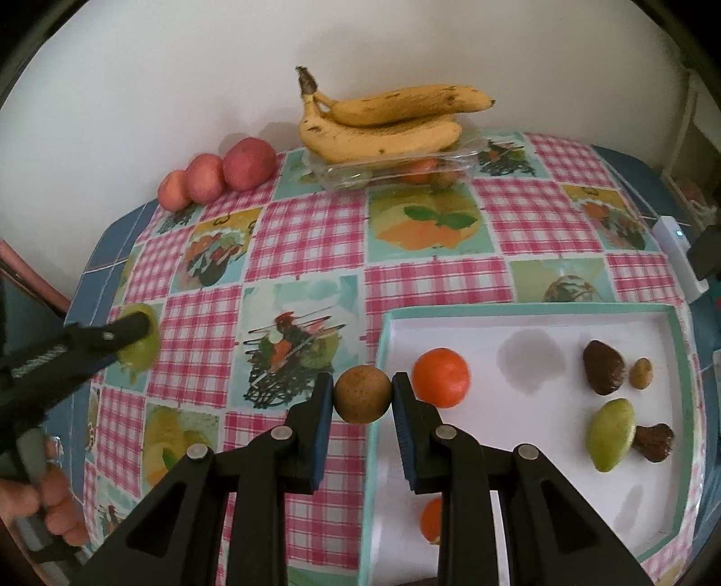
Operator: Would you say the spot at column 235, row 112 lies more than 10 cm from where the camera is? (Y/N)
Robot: Y
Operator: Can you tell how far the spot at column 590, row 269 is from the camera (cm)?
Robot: about 18.9 cm
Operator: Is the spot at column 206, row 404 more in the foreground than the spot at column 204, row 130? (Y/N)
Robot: Y
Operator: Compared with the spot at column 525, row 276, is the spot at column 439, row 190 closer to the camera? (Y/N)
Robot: N
